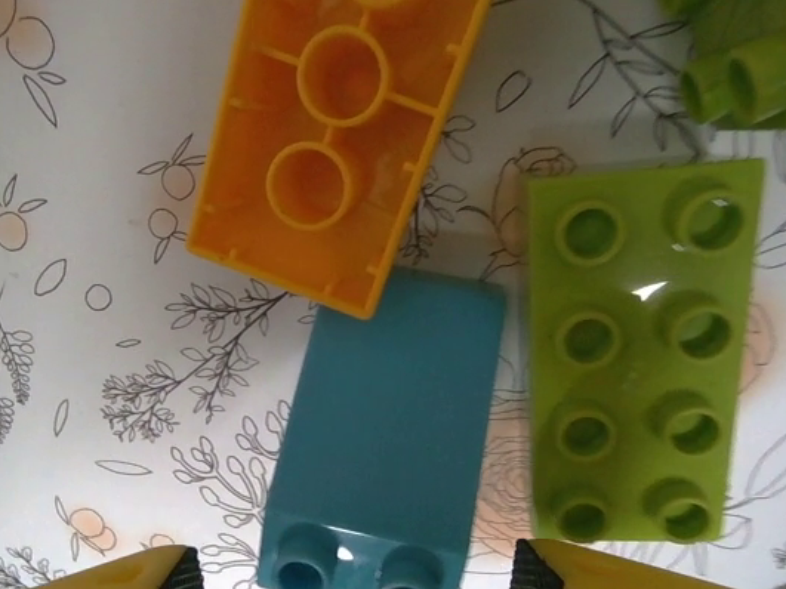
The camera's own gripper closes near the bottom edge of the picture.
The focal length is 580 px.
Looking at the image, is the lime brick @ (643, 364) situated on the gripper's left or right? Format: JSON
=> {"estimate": "right"}
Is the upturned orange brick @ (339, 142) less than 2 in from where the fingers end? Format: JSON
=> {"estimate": false}
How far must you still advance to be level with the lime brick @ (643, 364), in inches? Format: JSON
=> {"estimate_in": 0.4}
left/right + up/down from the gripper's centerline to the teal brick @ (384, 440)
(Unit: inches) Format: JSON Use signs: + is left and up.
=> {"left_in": -0.2, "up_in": 0.8}
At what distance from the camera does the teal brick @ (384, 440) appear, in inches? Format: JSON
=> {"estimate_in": 3.6}
